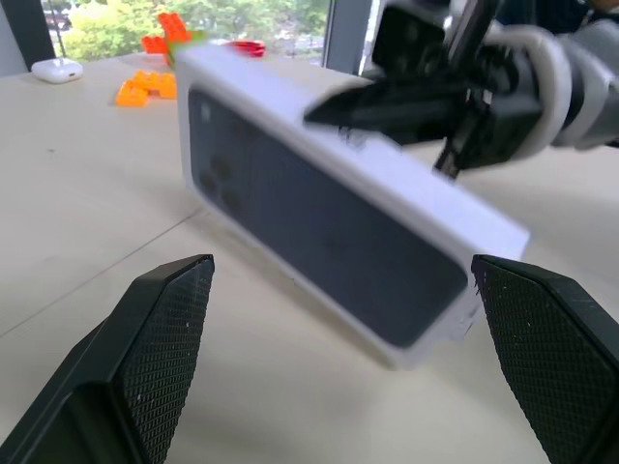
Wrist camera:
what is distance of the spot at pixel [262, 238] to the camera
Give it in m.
~0.226 m
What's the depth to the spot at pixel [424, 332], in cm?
~17.7 cm
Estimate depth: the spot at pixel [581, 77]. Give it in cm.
~18.4 cm
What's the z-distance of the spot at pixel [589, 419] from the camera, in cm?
~6.0 cm
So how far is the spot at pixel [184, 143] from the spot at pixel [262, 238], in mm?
~74 mm
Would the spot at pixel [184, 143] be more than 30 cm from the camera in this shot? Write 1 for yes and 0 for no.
0
